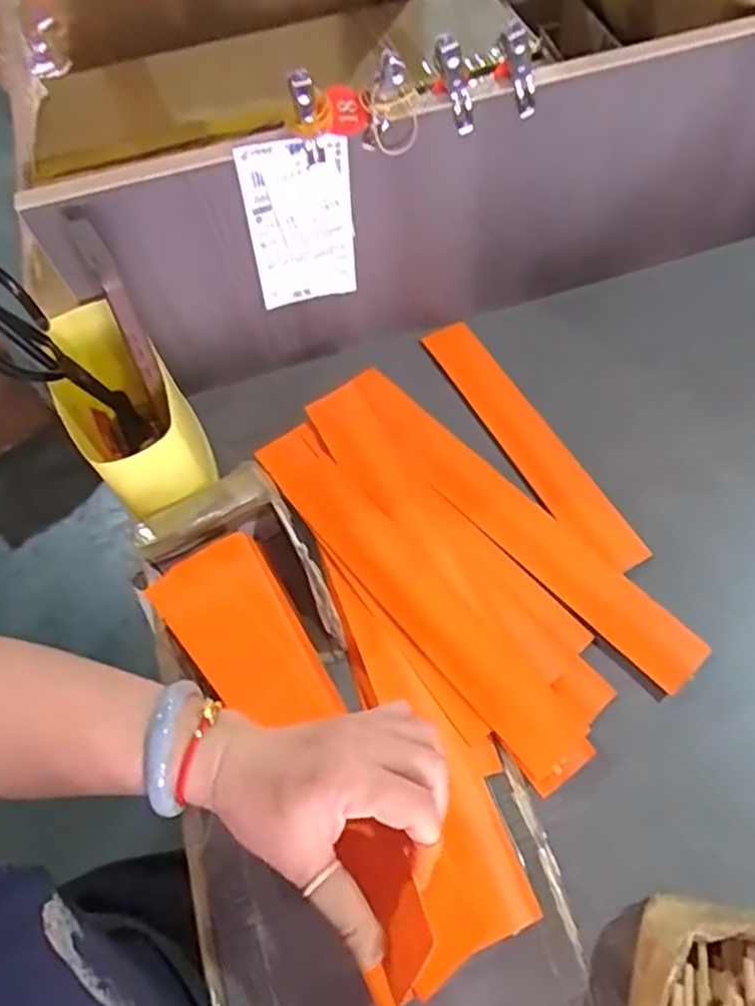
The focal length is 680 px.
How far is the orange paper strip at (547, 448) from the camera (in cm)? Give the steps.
Opposite edges: (438, 329), (630, 569)
Physical span ≈ 24.3 cm
Span in the image = √((630 − 438)² + (569 − 329)²) = 307 px
Depth = focal length × physical span / span in the image = 680 × 24.3 / 307 = 53.8 cm
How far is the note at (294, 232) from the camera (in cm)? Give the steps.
Opposite edges: (288, 139), (321, 297)
Physical span ≈ 12.0 cm
Span in the image = √((321 − 288)² + (297 − 139)²) = 161 px
Depth = focal length × physical span / span in the image = 680 × 12.0 / 161 = 50.7 cm
